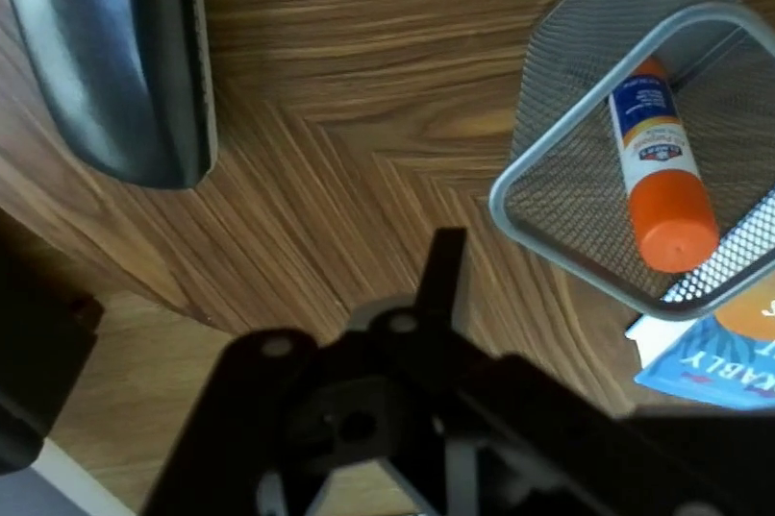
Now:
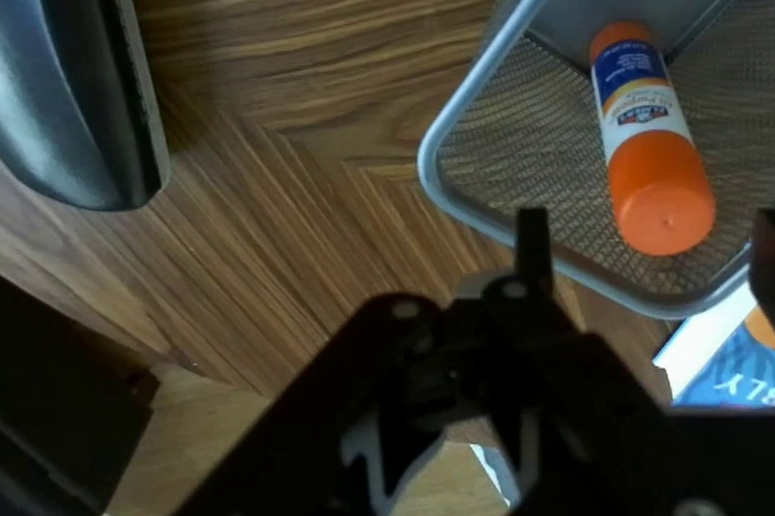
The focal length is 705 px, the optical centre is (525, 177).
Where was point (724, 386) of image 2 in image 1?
[689, 361]
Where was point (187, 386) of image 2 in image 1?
[133, 314]
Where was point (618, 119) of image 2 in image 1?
[640, 154]
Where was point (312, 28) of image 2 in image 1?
[362, 39]
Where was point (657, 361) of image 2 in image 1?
[629, 334]
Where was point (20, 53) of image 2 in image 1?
[103, 52]
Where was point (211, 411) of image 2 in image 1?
[156, 340]
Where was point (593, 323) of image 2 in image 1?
[577, 300]
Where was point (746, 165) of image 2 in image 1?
[726, 178]
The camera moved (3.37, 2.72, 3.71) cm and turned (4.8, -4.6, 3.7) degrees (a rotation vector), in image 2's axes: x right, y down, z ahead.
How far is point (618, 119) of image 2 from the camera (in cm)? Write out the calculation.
Same point in image 1: (640, 154)
Lens distortion: small
With the camera's turn undone = (640, 154) rotated by (-4.8, 4.6, -3.7) degrees = (699, 204)
Disparity in y = 204 - 119 = 85 px
Pixels from centre = 204 - 177 = 27 px
Depth = (focal length × move down - pixels from centre × move ahead) / disparity = (705 × 2.72 - 27 × 3.71) / 85 = (1917.6 - 100.17) / 85 = 1817.43 / 85 = 21.4 cm
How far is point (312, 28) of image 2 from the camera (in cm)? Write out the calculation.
Same point in image 1: (362, 39)
Lens distortion: small
With the camera's turn undone = (362, 39) rotated by (-4.8, 4.6, -3.7) degrees = (416, 110)
Disparity in x = 416 - 312 = 104 px
Pixels from centre = 416 - 525 = -109 px
Depth = (focal length × move right - pixels from centre × move ahead) / disparity = (705 × 3.37 - (-109) × 3.71) / 104 = (2375.85 - (-404.39)) / 104 = 2780.24 / 104 = 26.7 cm
